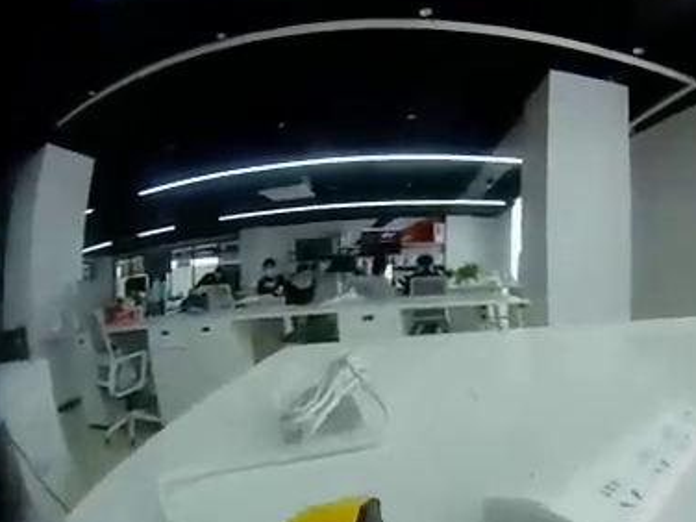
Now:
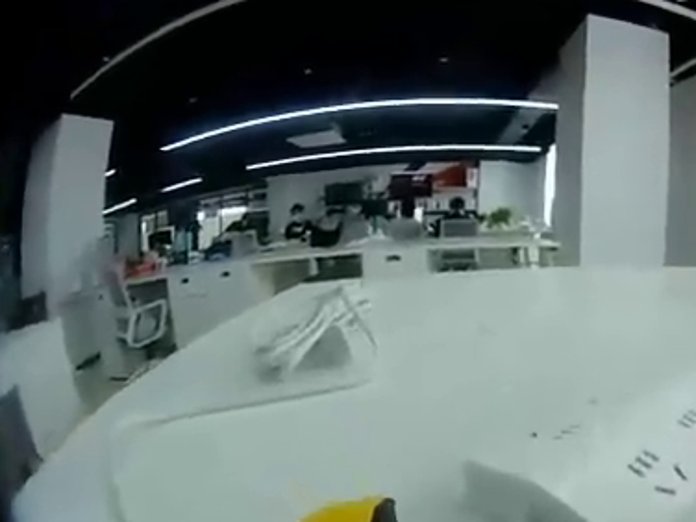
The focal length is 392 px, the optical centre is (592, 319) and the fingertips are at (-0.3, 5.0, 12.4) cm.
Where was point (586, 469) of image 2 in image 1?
[568, 494]
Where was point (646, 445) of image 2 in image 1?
[612, 475]
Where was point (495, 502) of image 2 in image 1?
out of view
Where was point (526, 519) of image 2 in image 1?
out of view
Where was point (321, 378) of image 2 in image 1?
[336, 439]
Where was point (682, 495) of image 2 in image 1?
[641, 507]
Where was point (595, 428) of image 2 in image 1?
[579, 465]
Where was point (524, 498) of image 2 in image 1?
[529, 516]
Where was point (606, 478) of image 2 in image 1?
[585, 498]
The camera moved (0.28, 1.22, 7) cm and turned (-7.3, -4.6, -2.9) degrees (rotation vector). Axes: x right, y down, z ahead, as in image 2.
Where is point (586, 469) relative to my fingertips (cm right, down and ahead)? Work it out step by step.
Match in image 1: (568, 494)
Lens distortion: too large to triangulate
Depth by eye ≈ 14.1 cm
Right of the camera ≈ -0.2 cm
Down from the camera ≈ 5.7 cm
Offset = (right, down, depth) − fingertips = (-0.2, 5.7, 14.1) − (-0.3, 5.0, 12.4) = (0.1, 0.7, 1.7) cm
If I closed now, would that point be between the fingertips? no
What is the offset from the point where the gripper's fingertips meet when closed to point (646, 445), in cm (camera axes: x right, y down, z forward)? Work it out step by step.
Match in image 1: (612, 475)
Lens distortion: too large to triangulate
Depth by eye ≈ 16.2 cm
Right of the camera ≈ 2.4 cm
Down from the camera ≈ 5.4 cm
Offset = (right, down, depth) − fingertips = (2.4, 5.4, 16.2) − (-0.3, 5.0, 12.4) = (2.7, 0.4, 3.8) cm
If I closed now, would that point be between the fingertips? no
